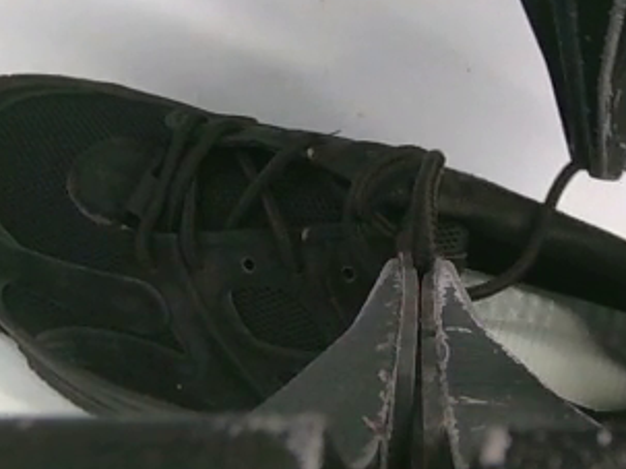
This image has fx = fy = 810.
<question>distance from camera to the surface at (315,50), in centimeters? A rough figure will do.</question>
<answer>36 centimeters</answer>
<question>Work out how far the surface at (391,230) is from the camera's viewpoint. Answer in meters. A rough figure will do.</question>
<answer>0.21 meters</answer>
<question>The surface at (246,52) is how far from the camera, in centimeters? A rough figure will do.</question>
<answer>35 centimeters</answer>
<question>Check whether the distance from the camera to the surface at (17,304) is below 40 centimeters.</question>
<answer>Yes</answer>
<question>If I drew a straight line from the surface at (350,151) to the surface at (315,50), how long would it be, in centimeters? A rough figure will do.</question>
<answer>15 centimeters</answer>
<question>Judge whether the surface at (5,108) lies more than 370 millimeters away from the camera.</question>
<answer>No</answer>
